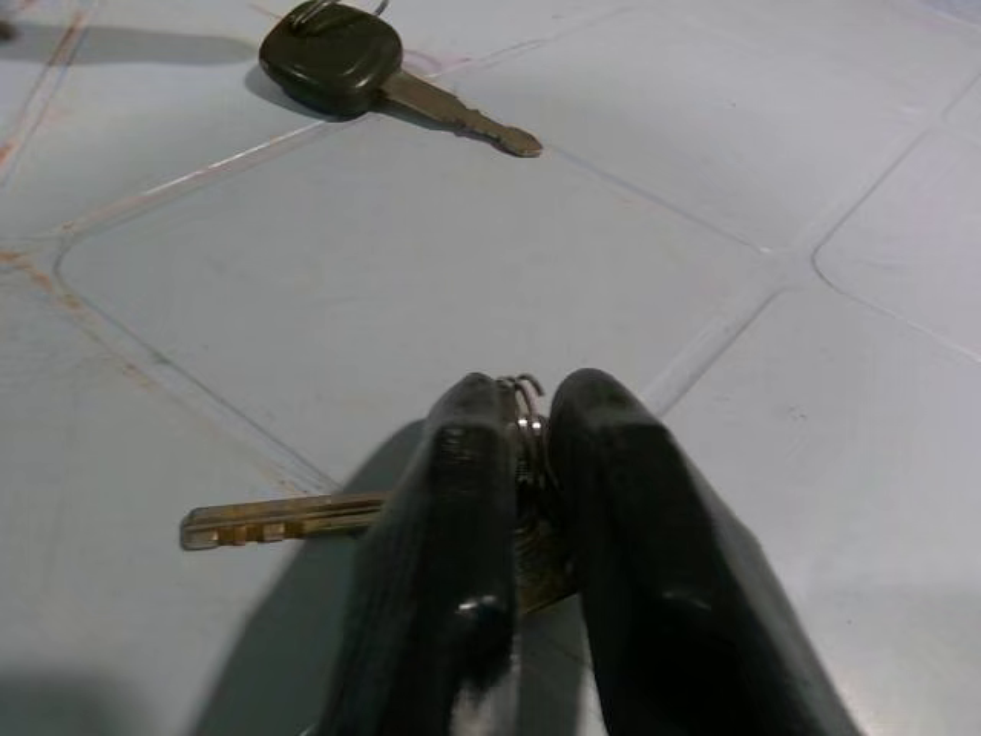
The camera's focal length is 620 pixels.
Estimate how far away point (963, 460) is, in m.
0.117
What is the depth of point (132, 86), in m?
0.166
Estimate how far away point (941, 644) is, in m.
0.095
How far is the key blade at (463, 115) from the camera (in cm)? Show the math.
True size: about 4.9 cm
Edge pixels: (387, 81), (540, 151)
Size in pixels = sqrt((540 - 387)^2 + (151 - 81)^2) = 168 px
Distance = focal length * true size / size in pixels = 620 * 4.9 / 168 = 18.1 cm
